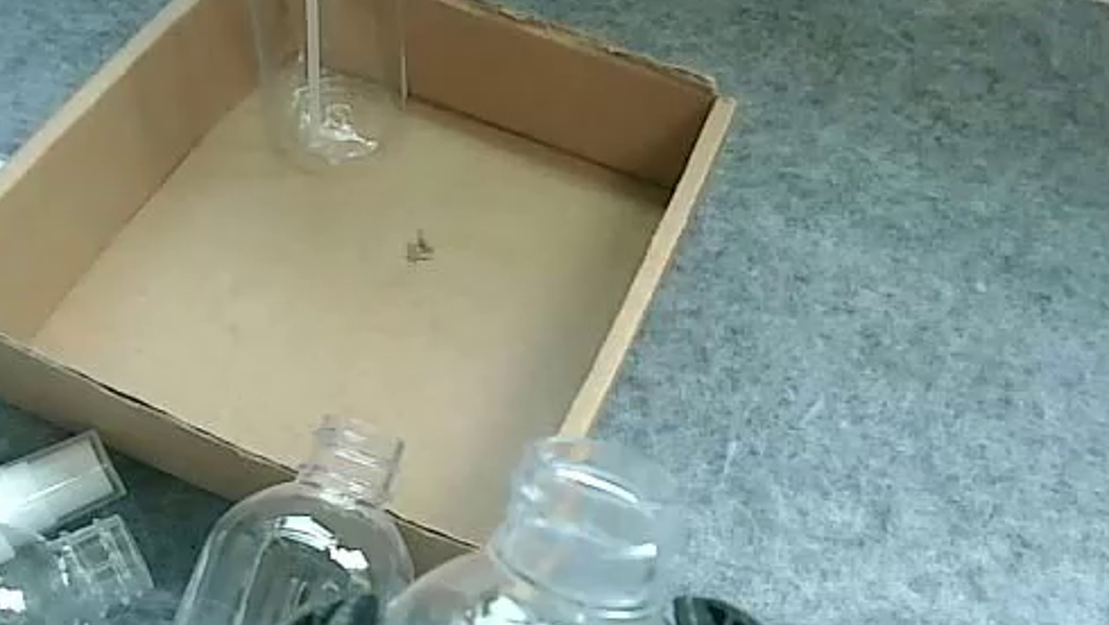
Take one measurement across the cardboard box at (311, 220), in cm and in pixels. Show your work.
Physical size: about 15.4 cm
Edge pixels: (61, 110), (622, 357)
Apparent size = sqrt((622 - 61)^2 + (357 - 110)^2) = 613 px
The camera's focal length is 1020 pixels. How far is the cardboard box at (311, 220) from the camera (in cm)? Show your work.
Distance = focal length * physical size / apparent size = 1020 * 15.4 / 613 = 25.6 cm
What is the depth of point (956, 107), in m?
0.357
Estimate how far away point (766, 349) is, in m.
0.293
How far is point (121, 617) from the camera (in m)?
0.232
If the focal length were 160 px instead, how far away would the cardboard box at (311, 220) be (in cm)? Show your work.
Distance = focal length * physical size / apparent size = 160 * 15.4 / 613 = 4.0 cm
